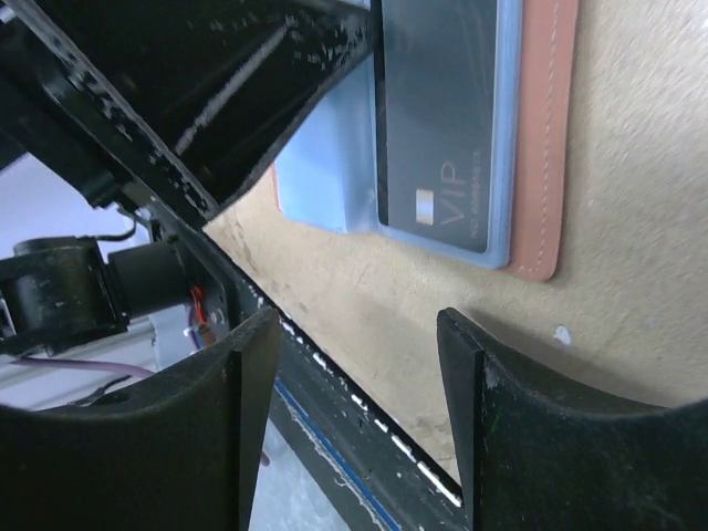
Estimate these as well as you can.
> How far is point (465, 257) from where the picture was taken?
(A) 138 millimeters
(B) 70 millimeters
(A)
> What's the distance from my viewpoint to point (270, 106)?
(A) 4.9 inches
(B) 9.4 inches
(A)
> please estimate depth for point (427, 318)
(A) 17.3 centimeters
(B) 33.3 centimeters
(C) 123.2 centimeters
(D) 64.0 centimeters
(A)
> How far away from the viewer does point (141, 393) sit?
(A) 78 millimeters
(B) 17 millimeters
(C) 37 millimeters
(A)
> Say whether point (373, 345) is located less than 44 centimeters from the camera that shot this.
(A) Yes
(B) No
(A)
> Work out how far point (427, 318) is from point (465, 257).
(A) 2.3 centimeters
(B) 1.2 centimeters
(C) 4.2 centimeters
(C)
